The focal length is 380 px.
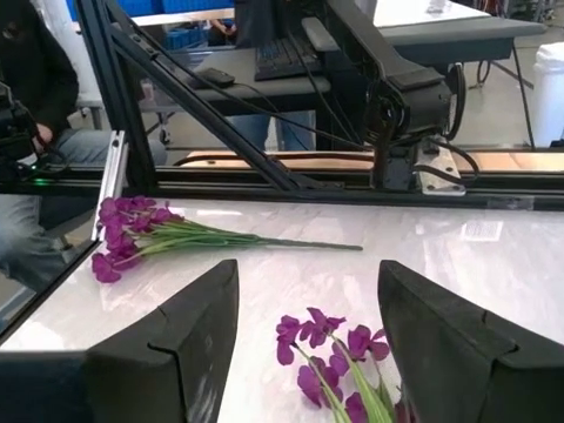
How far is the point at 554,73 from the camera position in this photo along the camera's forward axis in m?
2.162

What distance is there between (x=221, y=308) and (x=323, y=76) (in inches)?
32.31

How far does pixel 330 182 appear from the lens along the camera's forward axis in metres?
0.531

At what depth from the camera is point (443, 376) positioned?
7.2 cm

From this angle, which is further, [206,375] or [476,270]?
[476,270]

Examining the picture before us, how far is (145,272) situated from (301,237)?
0.182m

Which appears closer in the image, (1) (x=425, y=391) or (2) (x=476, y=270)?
(1) (x=425, y=391)

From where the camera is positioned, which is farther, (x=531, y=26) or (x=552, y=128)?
(x=552, y=128)

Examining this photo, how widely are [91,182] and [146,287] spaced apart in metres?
0.274

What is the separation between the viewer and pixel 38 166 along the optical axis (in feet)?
2.046

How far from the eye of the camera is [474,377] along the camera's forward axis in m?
0.063

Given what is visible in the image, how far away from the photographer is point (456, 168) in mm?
534

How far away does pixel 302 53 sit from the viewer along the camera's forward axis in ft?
2.906

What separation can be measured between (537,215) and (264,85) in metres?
0.584

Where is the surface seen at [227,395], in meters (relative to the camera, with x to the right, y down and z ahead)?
(-0.042, 0.139, 0.285)

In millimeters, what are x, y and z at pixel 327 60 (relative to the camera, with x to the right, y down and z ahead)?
(92, -312, 787)

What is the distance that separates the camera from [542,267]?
38.1cm

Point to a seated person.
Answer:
(1,228)
